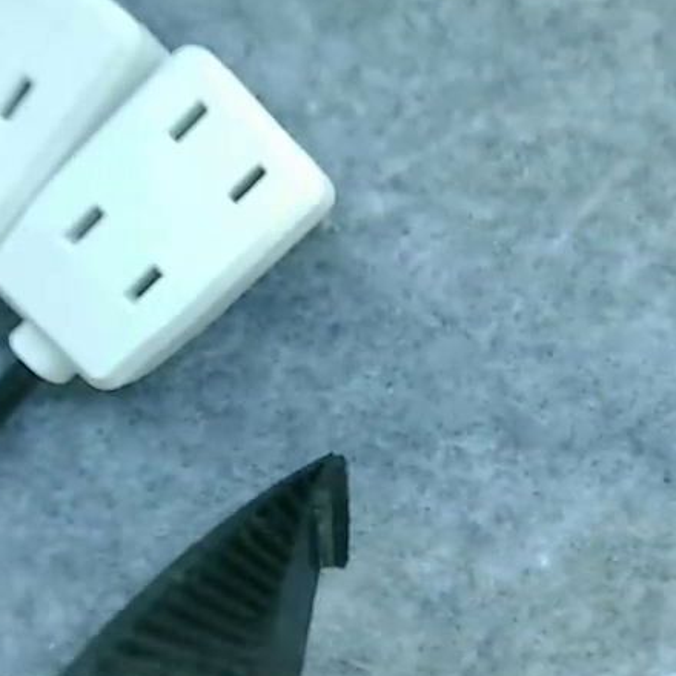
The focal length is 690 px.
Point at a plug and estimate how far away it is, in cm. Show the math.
Position in the image: (189, 194)
Endpoints: (16, 352), (270, 115)
Size in the image = √((270 - 16)² + (352 - 115)²) = 347 px
Physical size ≈ 5.5 cm
Distance from the camera = focal length · physical size / size in the image = 690 · 5.5 / 347 = 10.9 cm
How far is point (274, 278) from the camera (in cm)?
11.9
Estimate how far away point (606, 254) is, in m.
0.12
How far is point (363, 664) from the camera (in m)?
0.13
